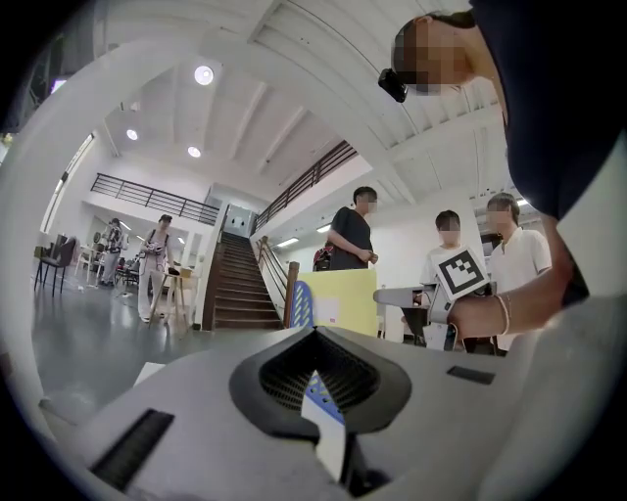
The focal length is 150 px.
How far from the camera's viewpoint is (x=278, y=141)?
4930mm

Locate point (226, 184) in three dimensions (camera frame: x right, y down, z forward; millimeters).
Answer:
(-4048, -3105, 5898)

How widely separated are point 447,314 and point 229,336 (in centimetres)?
230.6

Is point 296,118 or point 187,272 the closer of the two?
point 187,272

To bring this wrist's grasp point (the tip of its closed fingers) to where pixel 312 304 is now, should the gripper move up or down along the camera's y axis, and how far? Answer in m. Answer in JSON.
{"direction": "down", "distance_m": 0.088}

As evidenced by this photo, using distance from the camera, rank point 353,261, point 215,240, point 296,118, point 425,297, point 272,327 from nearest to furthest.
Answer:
point 425,297 < point 353,261 < point 215,240 < point 272,327 < point 296,118

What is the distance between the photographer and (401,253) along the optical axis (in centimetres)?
248.5

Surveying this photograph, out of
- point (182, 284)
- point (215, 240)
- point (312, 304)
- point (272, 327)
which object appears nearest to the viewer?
point (312, 304)

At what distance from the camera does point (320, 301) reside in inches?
14.16

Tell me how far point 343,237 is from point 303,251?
363.4 centimetres

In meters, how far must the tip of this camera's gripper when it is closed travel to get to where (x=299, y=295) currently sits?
0.322

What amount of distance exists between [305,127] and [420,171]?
15.089ft

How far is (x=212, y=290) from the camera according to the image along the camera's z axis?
1912mm

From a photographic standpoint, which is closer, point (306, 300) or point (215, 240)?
point (306, 300)

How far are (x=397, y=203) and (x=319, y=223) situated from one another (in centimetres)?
201.5

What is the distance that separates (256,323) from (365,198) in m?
2.516

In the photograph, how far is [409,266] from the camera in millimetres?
2325

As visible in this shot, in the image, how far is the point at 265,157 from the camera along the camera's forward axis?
229.26 inches

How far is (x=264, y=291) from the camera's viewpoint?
326.7cm

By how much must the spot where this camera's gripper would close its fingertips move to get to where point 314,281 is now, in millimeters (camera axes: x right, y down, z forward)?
(-7, 27, 285)

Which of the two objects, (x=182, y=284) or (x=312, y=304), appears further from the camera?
(x=182, y=284)

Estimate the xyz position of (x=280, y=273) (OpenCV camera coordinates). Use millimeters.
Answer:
(-821, 531, 3496)

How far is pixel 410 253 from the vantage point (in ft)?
7.702

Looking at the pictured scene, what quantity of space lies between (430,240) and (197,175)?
8289 mm

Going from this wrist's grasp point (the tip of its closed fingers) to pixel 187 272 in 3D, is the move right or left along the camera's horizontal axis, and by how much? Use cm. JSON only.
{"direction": "left", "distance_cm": 148.9}

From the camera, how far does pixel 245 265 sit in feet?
13.003

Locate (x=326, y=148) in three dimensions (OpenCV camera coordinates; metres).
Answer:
(0.459, -3.970, 4.985)
